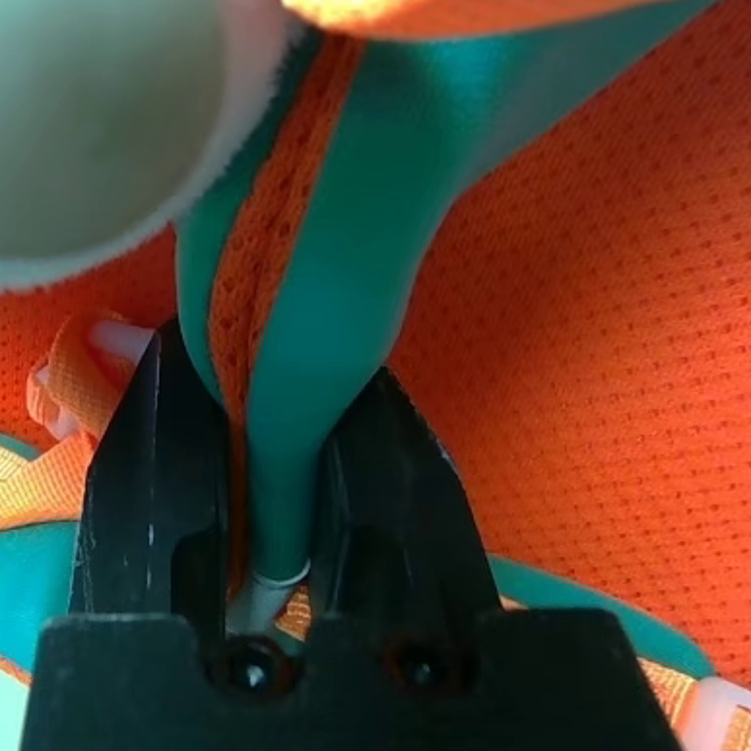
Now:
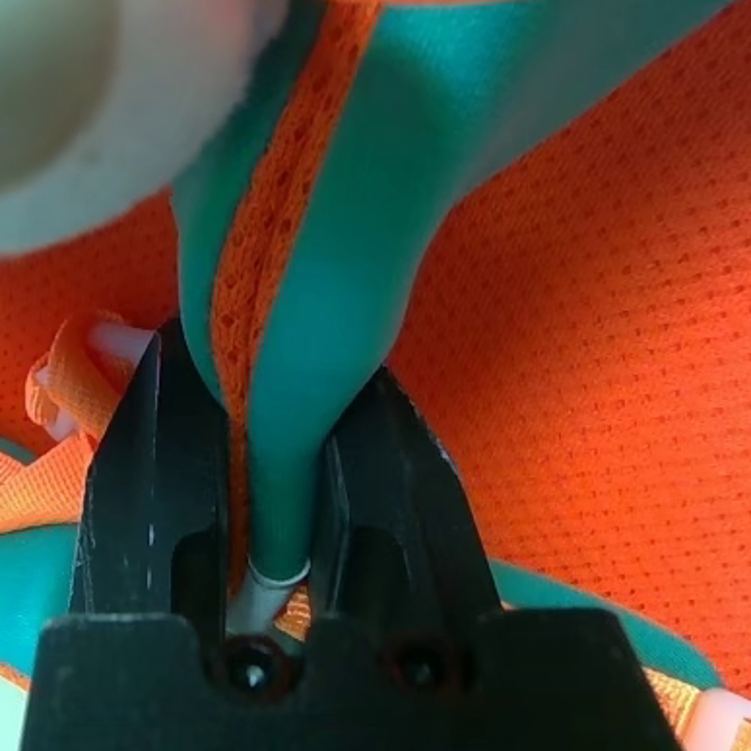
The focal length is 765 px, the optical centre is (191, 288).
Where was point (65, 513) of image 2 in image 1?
[65, 510]
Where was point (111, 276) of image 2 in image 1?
[113, 276]
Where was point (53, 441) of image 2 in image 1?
[54, 439]
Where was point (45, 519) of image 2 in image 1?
[47, 515]
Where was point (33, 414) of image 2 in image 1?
[35, 413]
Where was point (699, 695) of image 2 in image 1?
[694, 684]
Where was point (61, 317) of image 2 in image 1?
[64, 317]
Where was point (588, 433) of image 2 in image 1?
[583, 427]
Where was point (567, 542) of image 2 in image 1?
[563, 534]
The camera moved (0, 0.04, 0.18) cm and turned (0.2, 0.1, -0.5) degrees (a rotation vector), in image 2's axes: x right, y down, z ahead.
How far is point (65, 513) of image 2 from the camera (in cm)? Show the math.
Same point in image 1: (65, 510)
Lens distortion: small
Corrected for the turn = (65, 510) rotated by (-0.2, -0.1, 0.5) degrees = (62, 512)
Parallax in x = 62 - 65 = -3 px, too small to triangulate
Depth by eye: about 13.9 cm
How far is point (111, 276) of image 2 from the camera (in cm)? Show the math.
Same point in image 1: (113, 276)
Lens distortion: small
Corrected for the turn = (113, 276) rotated by (-0.2, -0.1, 0.5) degrees = (112, 278)
Parallax in y = 278 - 276 = 2 px, too small to triangulate
Depth by eye: about 13.2 cm
